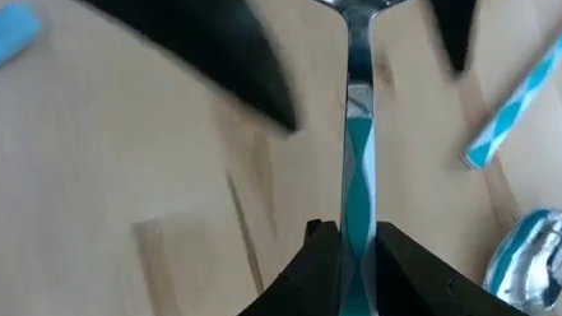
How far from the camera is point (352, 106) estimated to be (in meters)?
0.098

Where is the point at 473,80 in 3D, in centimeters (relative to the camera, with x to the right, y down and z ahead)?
(9.8, -3.9, 20.4)

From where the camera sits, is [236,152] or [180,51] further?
[236,152]

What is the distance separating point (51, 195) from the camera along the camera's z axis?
183 millimetres

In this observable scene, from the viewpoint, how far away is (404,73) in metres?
0.201

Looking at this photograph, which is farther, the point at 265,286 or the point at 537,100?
the point at 537,100

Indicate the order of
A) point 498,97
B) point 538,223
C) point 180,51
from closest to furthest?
point 180,51 → point 538,223 → point 498,97

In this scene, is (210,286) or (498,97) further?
(498,97)

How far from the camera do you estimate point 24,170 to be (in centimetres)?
18.4

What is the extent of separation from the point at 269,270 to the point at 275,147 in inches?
2.19

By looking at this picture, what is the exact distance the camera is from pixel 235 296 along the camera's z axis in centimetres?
18.2

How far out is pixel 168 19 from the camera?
76 millimetres

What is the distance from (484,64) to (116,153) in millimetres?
182

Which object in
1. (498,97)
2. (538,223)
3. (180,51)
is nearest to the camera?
(180,51)

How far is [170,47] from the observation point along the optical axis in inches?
3.17

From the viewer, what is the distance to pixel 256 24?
0.093 metres

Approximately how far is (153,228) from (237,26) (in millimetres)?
123

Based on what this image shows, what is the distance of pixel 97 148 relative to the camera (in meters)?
0.187

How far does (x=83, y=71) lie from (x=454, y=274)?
0.176 meters

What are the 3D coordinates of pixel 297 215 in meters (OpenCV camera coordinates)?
(0.008, 0.026, 0.189)

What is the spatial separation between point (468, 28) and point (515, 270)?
0.476 feet

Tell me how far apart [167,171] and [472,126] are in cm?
14.7

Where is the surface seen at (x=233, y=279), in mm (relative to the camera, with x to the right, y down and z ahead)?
(-20, 53, 183)
